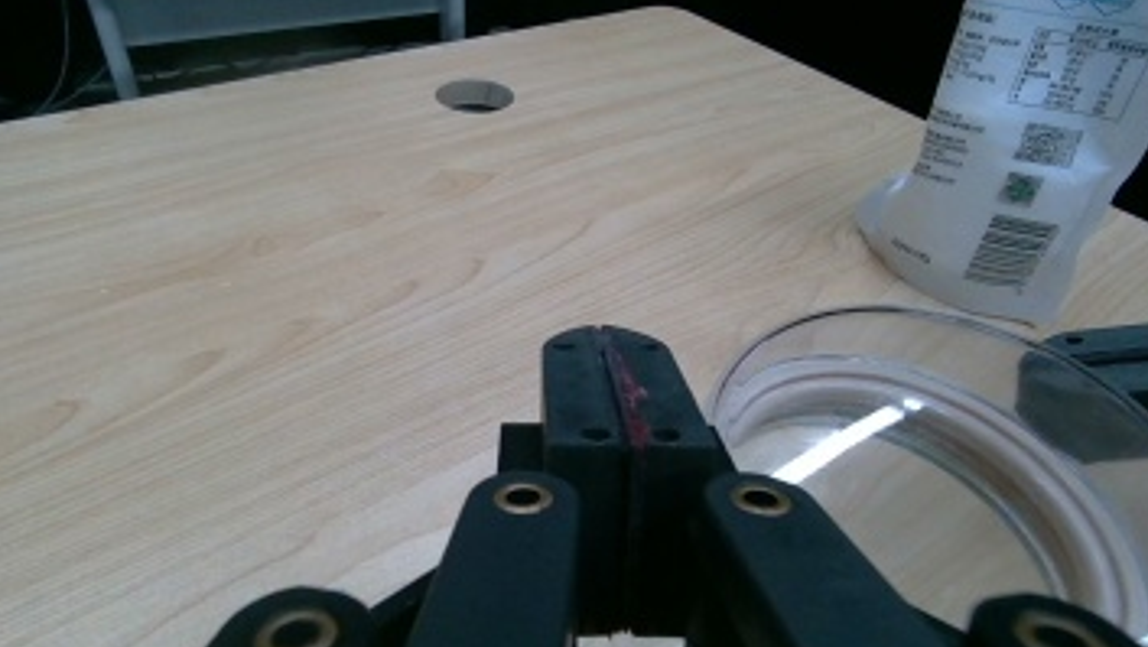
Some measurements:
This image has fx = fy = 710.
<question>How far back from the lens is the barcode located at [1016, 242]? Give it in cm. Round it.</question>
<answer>29 cm.</answer>
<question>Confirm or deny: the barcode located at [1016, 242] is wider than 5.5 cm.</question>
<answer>No.</answer>
